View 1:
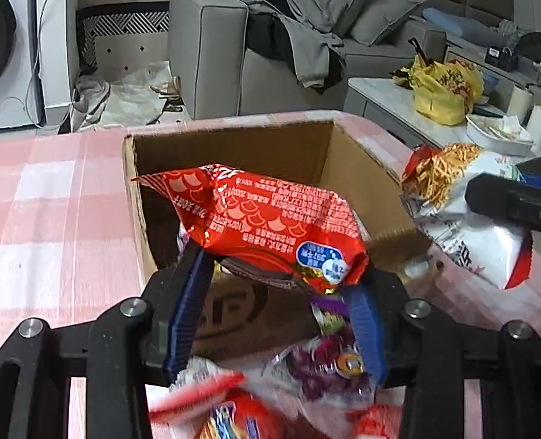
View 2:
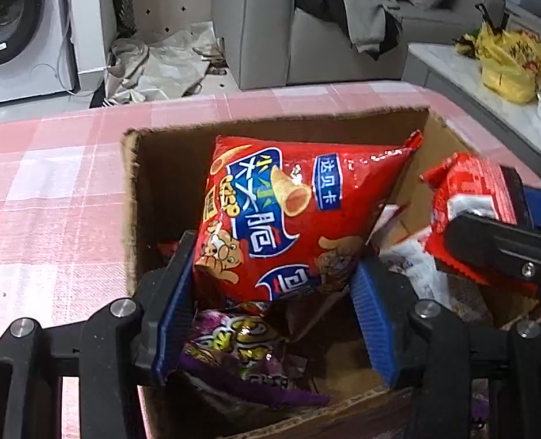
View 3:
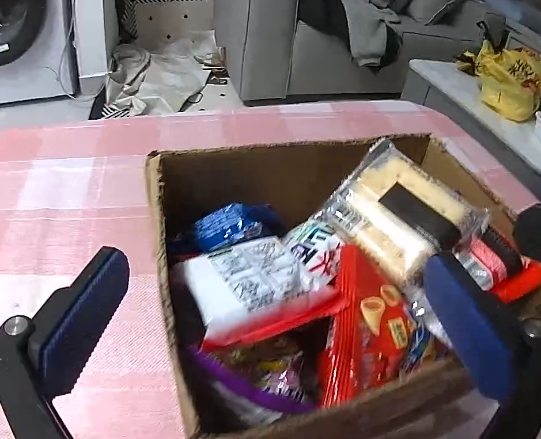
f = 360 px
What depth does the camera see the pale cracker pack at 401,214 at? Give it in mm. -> Roughly 237 millimeters.
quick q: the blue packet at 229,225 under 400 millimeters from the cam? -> Yes.
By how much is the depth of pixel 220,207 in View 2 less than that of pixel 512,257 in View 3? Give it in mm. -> 111 millimeters.
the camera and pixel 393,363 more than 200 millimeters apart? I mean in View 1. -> No.
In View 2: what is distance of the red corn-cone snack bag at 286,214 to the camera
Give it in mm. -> Roughly 97 millimeters.
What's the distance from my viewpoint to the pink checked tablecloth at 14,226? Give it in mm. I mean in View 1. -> Roughly 445 millimeters.
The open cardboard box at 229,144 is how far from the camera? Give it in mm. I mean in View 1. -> Roughly 485 millimeters.
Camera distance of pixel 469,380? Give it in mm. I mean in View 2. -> Roughly 57 millimeters.
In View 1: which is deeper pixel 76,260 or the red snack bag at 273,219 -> Pixel 76,260.
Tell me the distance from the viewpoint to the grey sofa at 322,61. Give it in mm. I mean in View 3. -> Roughly 1867 millimeters.
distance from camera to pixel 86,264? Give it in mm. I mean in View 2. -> Roughly 331 millimeters.
